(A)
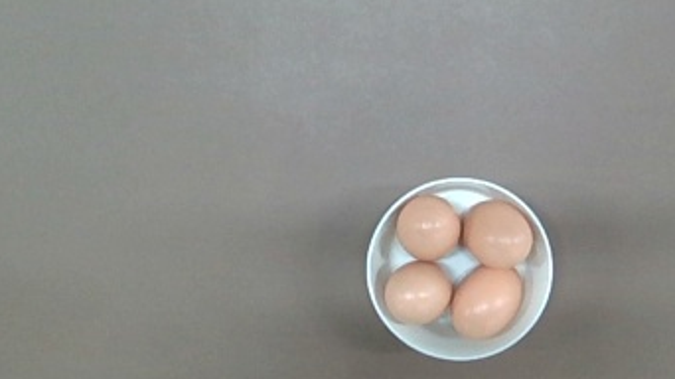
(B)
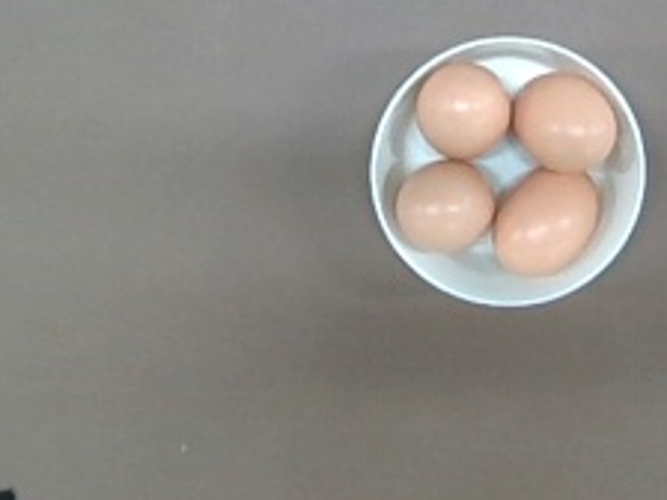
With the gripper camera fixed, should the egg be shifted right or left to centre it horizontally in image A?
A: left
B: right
A: left
